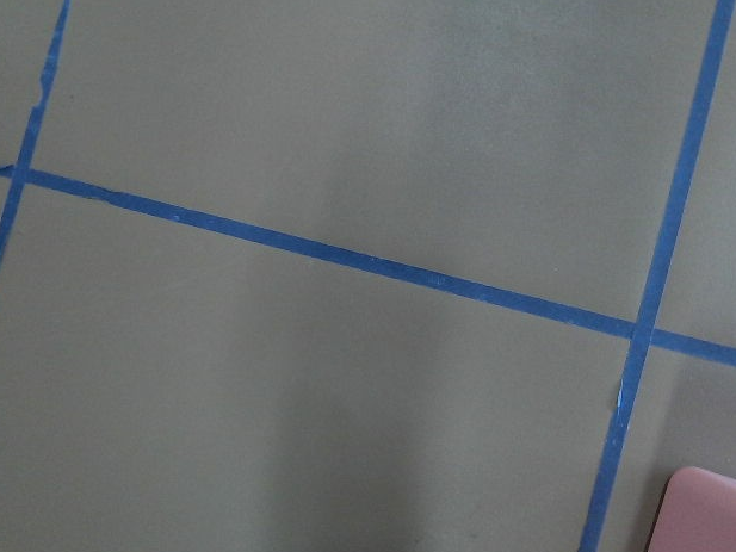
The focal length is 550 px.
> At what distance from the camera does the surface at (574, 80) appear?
Maybe 32.5 cm.
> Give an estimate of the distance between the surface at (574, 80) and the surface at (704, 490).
Roughly 23.3 cm.
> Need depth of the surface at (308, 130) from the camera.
About 34.3 cm from the camera.
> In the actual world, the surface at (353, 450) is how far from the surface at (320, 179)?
Around 16.6 cm, point to point.
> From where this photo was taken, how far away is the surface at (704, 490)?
It's roughly 27.3 cm from the lens.
